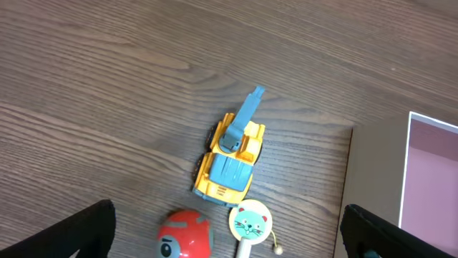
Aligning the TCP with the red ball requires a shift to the left.
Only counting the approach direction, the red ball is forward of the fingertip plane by 3.3 inches.
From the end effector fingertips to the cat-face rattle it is 7.5 inches.
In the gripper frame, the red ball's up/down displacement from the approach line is 4.5 inches down.
